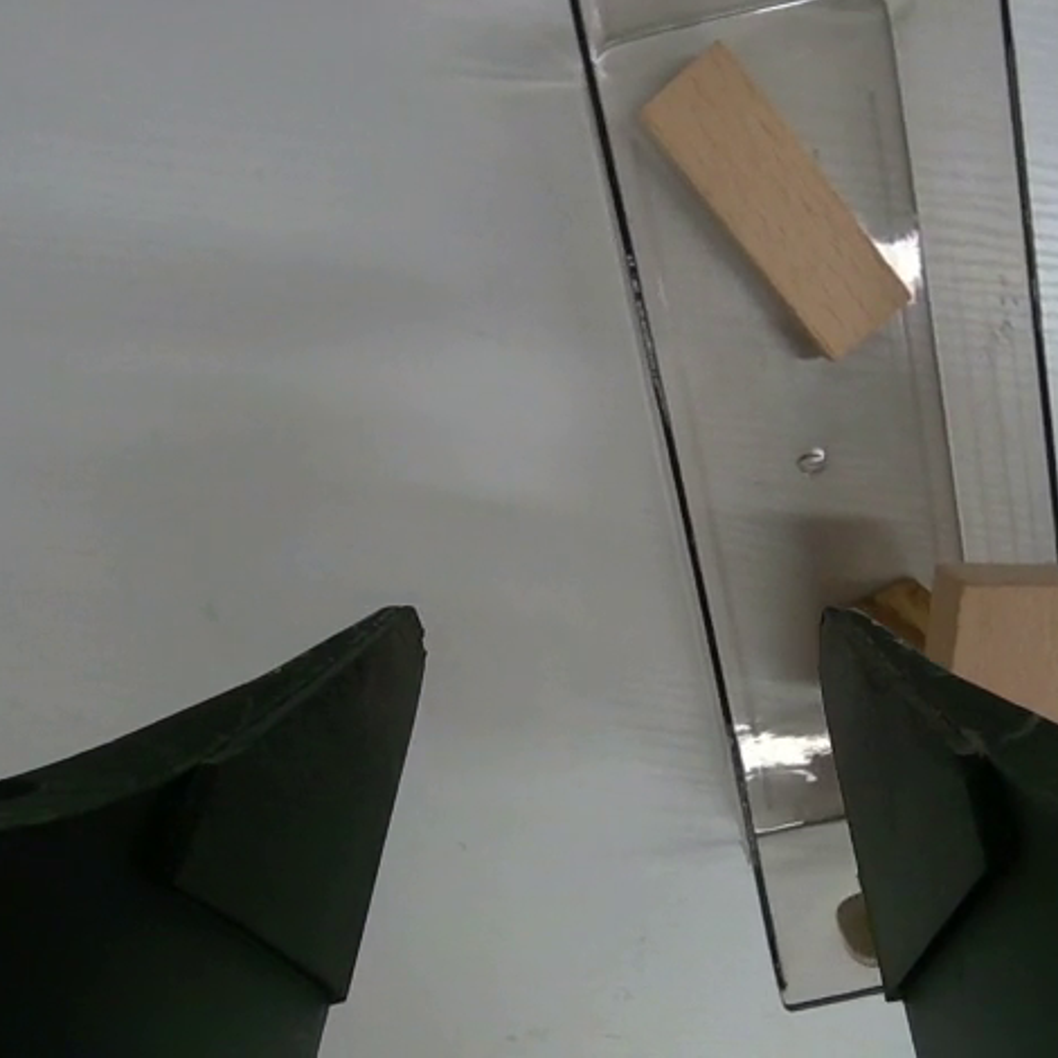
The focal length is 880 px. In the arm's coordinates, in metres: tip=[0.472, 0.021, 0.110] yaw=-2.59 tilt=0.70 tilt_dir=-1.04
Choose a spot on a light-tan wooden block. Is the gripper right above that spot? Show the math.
Light-tan wooden block: pixel (710, 118)
Spot straight below the gripper: (619, 525)
Error right in the image ~ 0.022 m
Error up in the image ~ 0.101 m
Image right, in the arm's axes = (cos(yaw), sin(yaw)) = (cos(-2.59), sin(-2.59)) = (-0.852, -0.524)
Image up, in the arm's axes = (-sin(yaw), cos(yaw)) = (0.524, -0.852)
Move = error right * image right + error up * image up = 0.022 * (-0.852, -0.524) + 0.101 * (0.524, -0.852) = (0.034, -0.098) m
New position = tip + move = (0.472, 0.021) + (0.034, -0.098) = (0.506, -0.077) m
Distance to move = sqrt(0.034**2 + (-0.098)**2) = 0.104 m
Lined up (within 0.02 m)? 0.104 >= 0.02, so no
